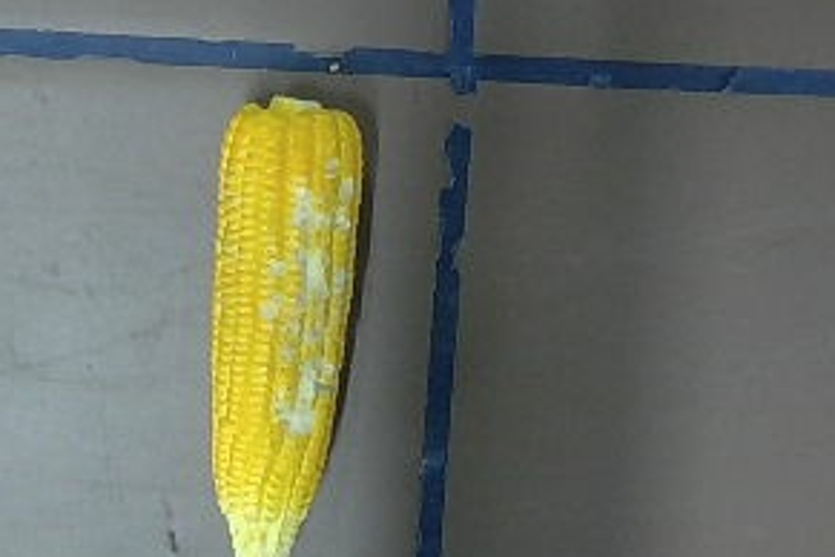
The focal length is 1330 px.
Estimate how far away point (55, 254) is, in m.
0.511
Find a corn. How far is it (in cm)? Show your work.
Location: (291, 185)
Endpoints: (214, 337), (343, 346)
Size in the image = sqrt((343 - 214)^2 + (346 - 337)^2) = 129 px
Real size ≈ 4.6 cm
Depth = focal length * real size / size in the image = 1330 * 4.6 / 129 = 47.4 cm
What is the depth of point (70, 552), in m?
0.533
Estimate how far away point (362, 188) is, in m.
0.509
